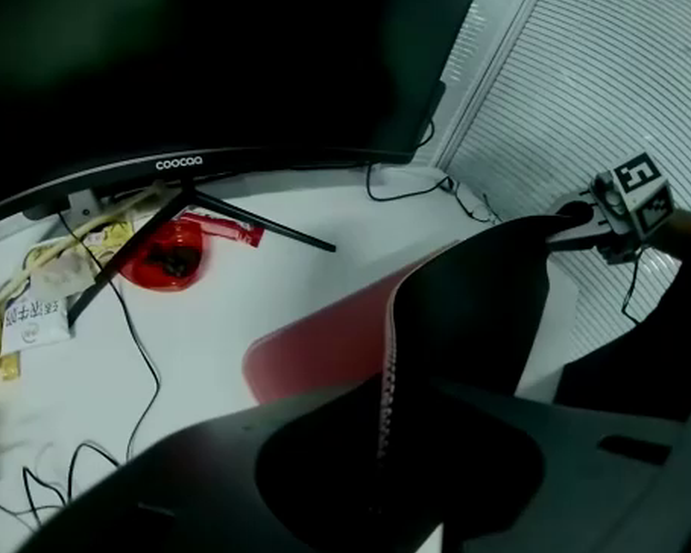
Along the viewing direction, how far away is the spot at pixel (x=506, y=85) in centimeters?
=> ~44.9 cm.
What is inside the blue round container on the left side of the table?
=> The container is red, not blue; something dark is inside.
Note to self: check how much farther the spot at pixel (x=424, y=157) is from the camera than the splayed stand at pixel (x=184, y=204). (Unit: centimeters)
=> ~38.2 cm.
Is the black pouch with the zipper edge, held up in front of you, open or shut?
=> Open
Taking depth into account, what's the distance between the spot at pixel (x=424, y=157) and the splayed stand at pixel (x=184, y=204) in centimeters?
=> ~67.4 cm.
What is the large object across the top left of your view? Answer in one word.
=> Monitor
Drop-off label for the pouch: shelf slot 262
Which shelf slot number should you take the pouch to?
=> The pouch should go to shelf slot 262.
